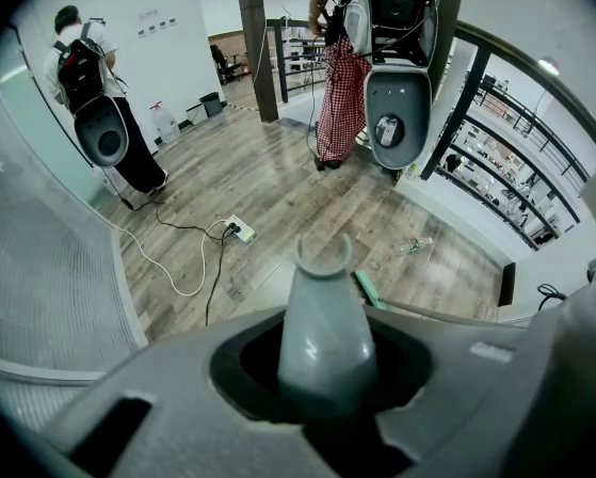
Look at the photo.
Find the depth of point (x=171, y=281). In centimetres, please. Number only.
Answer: 79.9
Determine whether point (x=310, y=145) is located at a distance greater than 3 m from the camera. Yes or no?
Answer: no
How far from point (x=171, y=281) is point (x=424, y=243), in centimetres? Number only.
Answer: 143.3
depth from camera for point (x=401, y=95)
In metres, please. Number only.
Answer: 0.455
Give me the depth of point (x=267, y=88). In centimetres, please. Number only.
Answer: 114.5
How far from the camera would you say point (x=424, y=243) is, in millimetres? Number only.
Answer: 727
